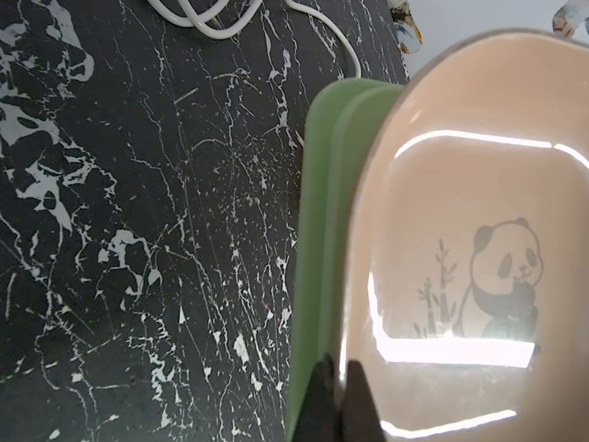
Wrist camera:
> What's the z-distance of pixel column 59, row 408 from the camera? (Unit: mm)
229 millimeters or so.
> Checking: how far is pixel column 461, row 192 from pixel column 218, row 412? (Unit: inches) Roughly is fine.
About 9 inches, straight-line.
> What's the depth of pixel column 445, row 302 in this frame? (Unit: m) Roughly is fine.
That's 0.15 meters.
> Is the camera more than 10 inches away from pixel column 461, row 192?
Nope
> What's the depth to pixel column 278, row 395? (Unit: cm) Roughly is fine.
34 centimeters, roughly.
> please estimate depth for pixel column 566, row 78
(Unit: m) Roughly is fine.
I'd estimate 0.12 meters.
